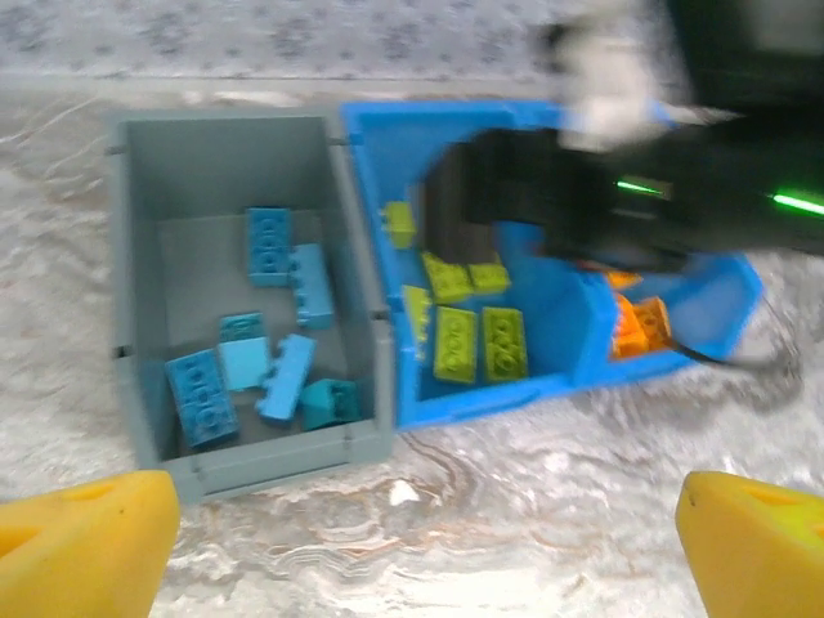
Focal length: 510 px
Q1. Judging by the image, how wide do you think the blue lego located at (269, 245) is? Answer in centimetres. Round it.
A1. 4 centimetres

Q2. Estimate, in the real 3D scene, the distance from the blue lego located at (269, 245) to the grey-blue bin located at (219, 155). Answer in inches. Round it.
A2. 3 inches

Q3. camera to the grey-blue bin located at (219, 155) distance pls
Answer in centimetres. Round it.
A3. 37 centimetres

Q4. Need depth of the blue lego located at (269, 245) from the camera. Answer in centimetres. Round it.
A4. 42 centimetres

